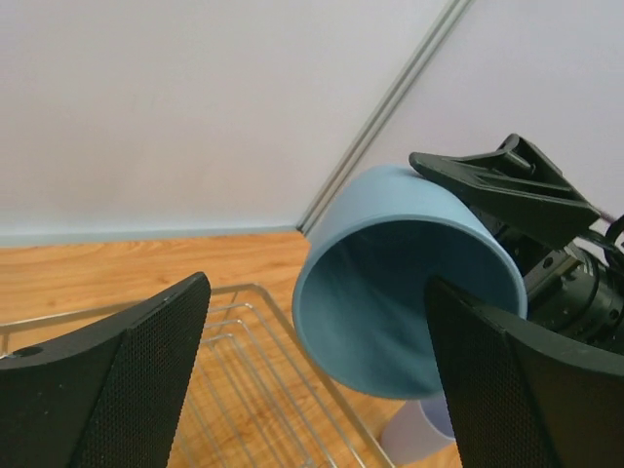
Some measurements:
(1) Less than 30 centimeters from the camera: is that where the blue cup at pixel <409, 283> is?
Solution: yep
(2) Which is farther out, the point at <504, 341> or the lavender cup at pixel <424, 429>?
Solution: the lavender cup at pixel <424, 429>
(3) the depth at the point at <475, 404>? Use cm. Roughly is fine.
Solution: 10 centimeters
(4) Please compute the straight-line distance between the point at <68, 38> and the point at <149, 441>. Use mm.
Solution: 440 millimeters
